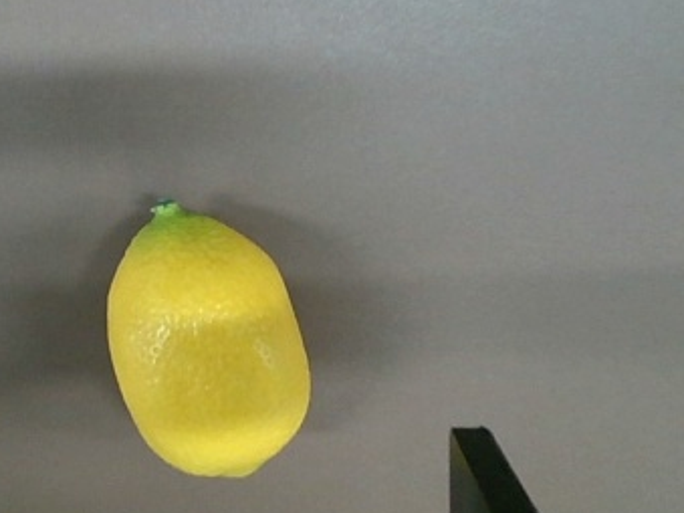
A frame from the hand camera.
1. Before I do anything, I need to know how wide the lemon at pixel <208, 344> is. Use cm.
5.8
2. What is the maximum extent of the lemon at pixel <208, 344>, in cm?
9.0
